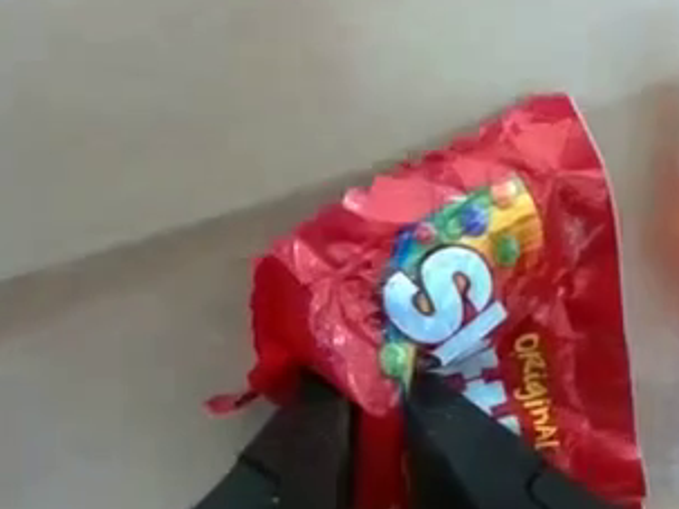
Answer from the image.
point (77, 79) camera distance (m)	0.09
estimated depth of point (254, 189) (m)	0.10
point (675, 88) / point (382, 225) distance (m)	0.05
